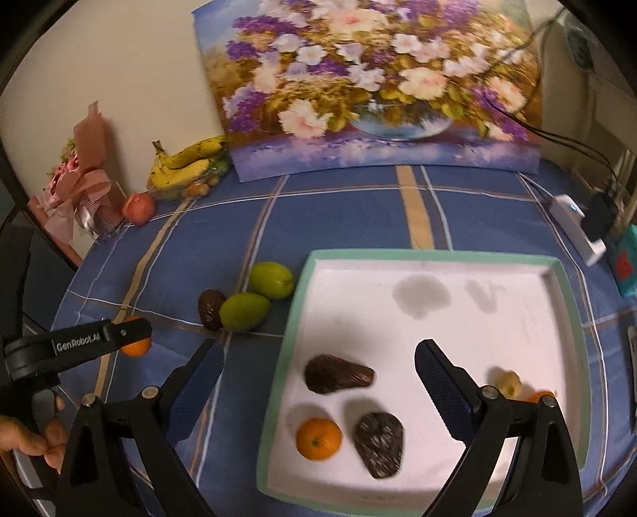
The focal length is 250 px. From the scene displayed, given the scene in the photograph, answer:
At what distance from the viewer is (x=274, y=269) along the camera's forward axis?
24.2 centimetres

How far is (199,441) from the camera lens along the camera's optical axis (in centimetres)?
17.5

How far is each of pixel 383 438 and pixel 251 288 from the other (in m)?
0.206

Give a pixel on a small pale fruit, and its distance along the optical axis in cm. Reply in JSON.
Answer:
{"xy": [510, 382], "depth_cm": 13.5}

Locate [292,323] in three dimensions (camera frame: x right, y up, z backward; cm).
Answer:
(-2.2, -4.4, -20.7)

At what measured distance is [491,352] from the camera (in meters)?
0.170

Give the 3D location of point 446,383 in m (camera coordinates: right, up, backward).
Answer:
(0.048, -0.041, -0.075)

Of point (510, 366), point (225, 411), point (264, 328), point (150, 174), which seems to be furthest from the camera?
point (150, 174)

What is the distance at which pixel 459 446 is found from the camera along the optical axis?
0.133m

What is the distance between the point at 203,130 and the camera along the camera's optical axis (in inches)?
16.83

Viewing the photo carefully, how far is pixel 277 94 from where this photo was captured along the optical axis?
0.312 metres

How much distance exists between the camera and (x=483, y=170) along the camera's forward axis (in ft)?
1.056

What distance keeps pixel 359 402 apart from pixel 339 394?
0.059 feet

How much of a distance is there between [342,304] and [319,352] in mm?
52

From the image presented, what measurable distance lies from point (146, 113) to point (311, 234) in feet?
1.731

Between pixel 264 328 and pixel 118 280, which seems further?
pixel 118 280

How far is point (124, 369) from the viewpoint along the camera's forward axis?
0.237 meters

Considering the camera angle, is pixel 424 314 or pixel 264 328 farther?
pixel 264 328
